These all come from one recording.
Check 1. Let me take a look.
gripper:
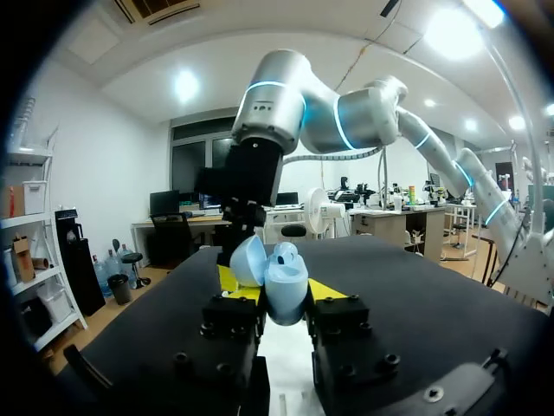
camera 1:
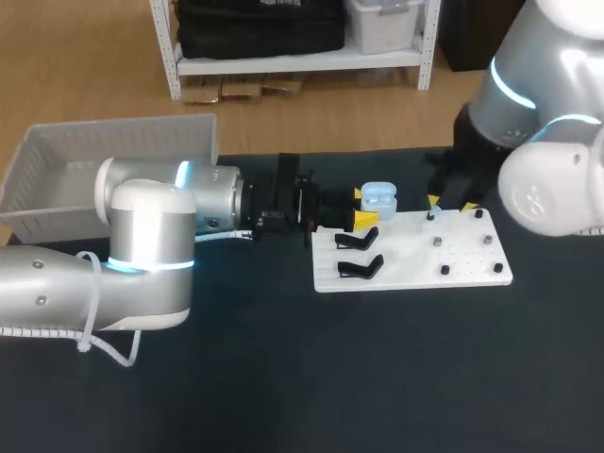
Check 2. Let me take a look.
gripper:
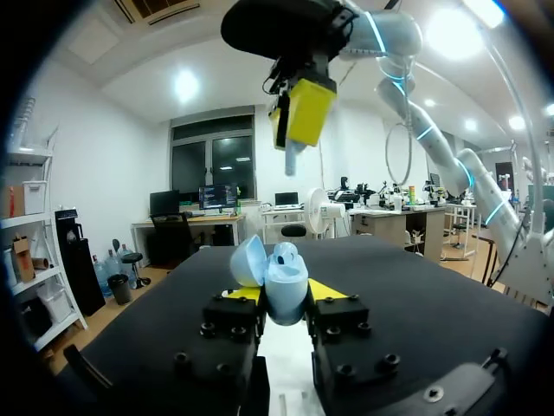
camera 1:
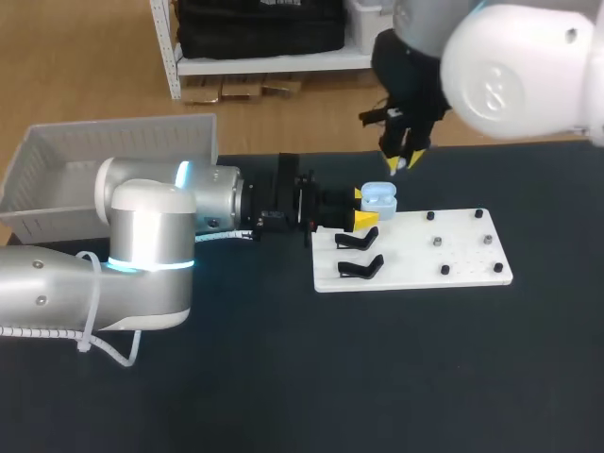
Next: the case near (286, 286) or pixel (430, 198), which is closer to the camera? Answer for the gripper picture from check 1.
case near (286, 286)
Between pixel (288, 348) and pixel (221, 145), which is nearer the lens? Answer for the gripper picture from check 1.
pixel (288, 348)
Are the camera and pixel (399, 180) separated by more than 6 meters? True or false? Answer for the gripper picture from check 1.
false
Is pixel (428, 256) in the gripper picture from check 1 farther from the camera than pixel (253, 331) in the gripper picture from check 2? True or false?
true
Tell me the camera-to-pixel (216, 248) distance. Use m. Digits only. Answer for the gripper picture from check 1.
0.7
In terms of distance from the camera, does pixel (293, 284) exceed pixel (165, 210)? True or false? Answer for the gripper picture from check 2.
false
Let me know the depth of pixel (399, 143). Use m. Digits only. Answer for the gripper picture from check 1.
2.8
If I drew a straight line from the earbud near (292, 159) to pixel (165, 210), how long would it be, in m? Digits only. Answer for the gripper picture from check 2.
2.8
